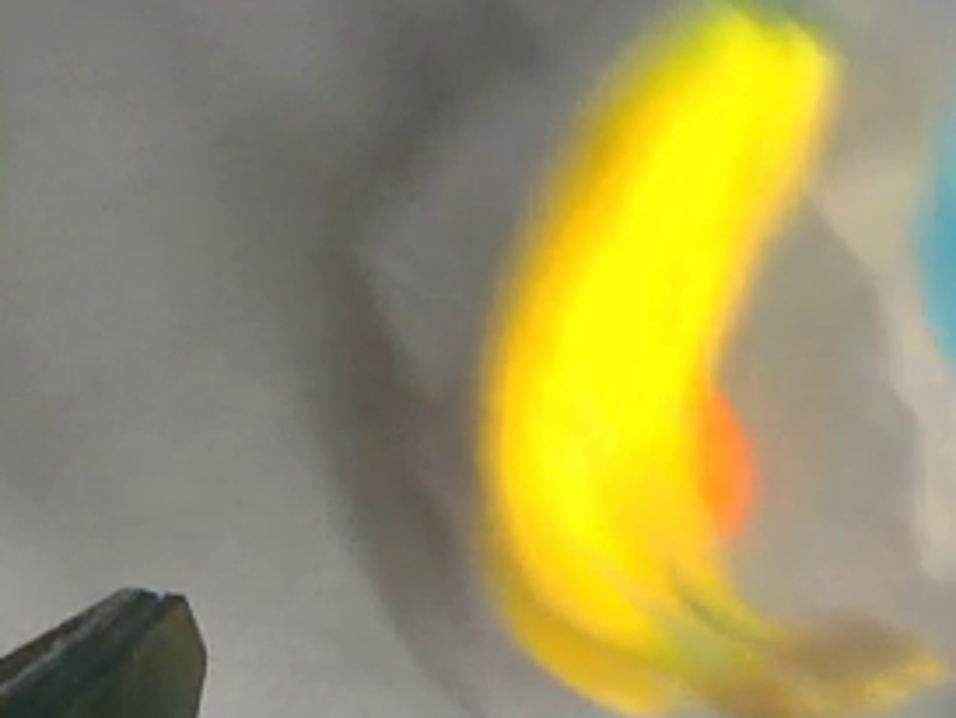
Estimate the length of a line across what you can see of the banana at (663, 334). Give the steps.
Real size ≈ 15.4 cm
Opposite edges: (620, 70), (725, 709)
Size in the image = √((725 - 620)² + (709 - 70)²) = 648 px
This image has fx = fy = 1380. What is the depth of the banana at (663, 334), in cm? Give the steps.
Depth = focal length · real size / size in the image = 1380 · 15.4 / 648 = 32.8 cm
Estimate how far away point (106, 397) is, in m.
0.383
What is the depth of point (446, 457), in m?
0.433
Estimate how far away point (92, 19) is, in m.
0.378
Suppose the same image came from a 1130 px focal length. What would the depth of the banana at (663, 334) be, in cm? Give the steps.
Depth = focal length · real size / size in the image = 1130 · 15.4 / 648 = 26.9 cm
